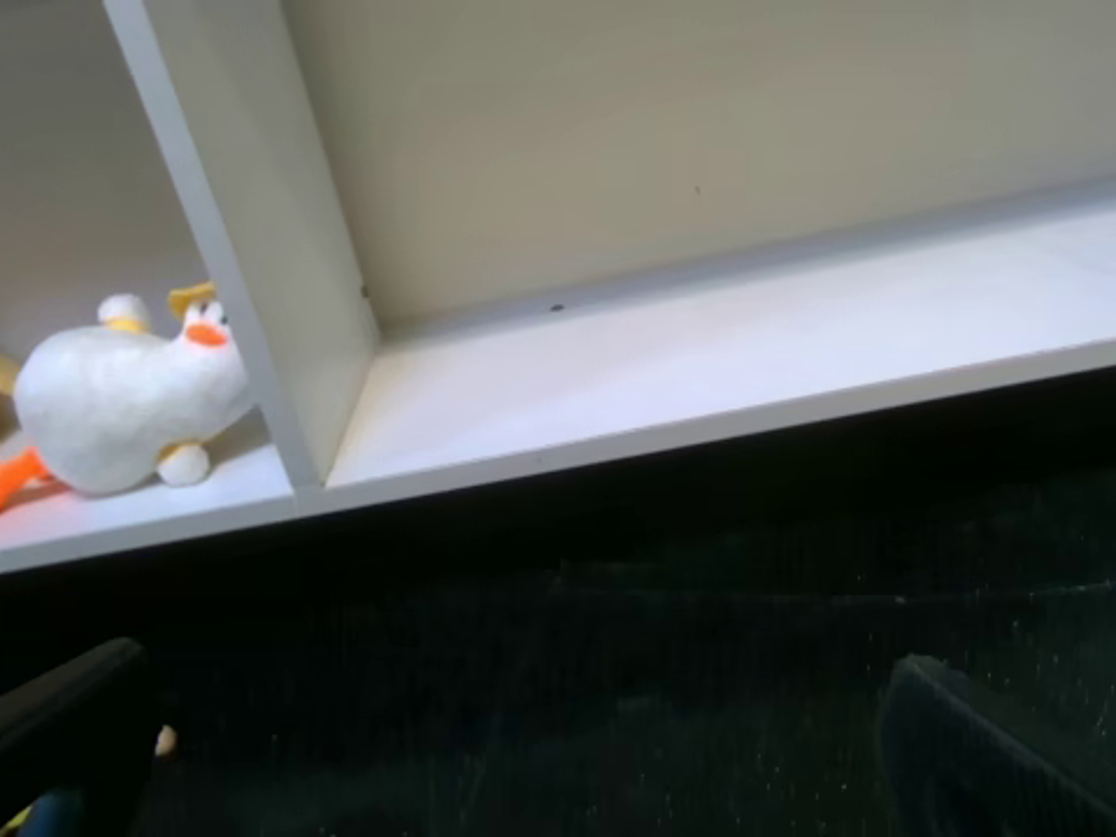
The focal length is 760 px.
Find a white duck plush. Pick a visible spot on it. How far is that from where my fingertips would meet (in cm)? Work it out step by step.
Where the fingertips would meet: pixel (521, 660), depth ~ 9.9 cm
White duck plush: pixel (129, 396), depth ~ 33.3 cm
Forward = object depth - fingertip depth = 33.3 - 9.9 = 23.4 cm
Right of the fingertips ~ -17.1 cm
Down from the fingertips ~ -4.3 cm
Distance = sqrt(forward**2 + right**2 + down**2) = sqrt(23.4**2 + (-17.1)**2 + (-4.3)**2) = 29.3 cm
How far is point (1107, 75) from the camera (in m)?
0.44
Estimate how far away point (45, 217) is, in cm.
43.3
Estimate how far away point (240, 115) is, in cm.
30.5
